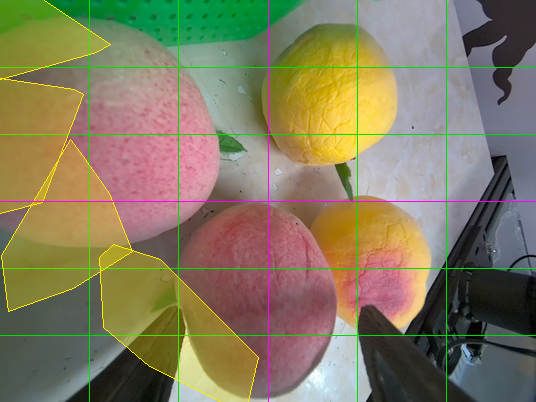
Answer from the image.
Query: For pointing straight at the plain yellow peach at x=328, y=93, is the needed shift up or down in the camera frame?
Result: Up
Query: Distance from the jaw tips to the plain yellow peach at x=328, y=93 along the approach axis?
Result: 5.2 cm
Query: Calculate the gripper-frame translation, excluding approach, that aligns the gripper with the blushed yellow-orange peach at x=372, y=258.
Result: 5.5 cm to the right and 0.6 cm up
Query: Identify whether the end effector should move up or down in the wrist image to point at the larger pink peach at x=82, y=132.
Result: Up
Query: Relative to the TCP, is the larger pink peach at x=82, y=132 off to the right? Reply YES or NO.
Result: NO
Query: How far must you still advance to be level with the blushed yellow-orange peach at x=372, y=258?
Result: 2.9 cm
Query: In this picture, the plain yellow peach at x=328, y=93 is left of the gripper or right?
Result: Right
